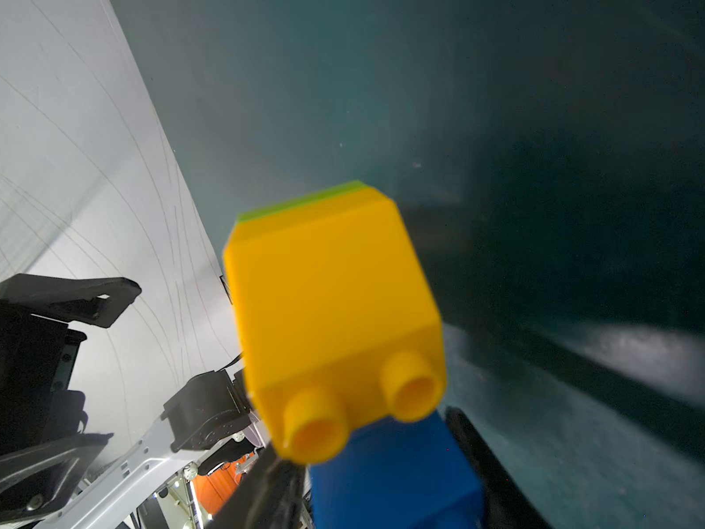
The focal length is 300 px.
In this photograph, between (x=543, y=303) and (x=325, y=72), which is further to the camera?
(x=325, y=72)

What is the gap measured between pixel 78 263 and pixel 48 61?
0.315m

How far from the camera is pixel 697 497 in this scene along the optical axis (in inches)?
2.80

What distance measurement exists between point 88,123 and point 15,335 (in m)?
0.471

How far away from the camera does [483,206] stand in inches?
3.54

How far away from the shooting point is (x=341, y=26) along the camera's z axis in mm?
107

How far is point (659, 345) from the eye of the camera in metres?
0.067

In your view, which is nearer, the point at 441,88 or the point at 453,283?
the point at 441,88

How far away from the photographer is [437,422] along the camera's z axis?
76mm

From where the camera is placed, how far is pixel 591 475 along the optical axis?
0.304ft

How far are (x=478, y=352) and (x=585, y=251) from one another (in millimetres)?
54

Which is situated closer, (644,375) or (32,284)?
(644,375)

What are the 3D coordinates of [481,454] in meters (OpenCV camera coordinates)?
(0.031, 0.042, 0.070)

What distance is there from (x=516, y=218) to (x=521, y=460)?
92 mm

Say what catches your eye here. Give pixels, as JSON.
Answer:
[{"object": "blue prong", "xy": [395, 476]}]

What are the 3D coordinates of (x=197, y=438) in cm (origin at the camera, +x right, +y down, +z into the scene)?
(-19.8, 20.8, 38.9)

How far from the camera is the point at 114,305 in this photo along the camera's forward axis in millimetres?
257

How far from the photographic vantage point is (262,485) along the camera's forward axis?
70 millimetres
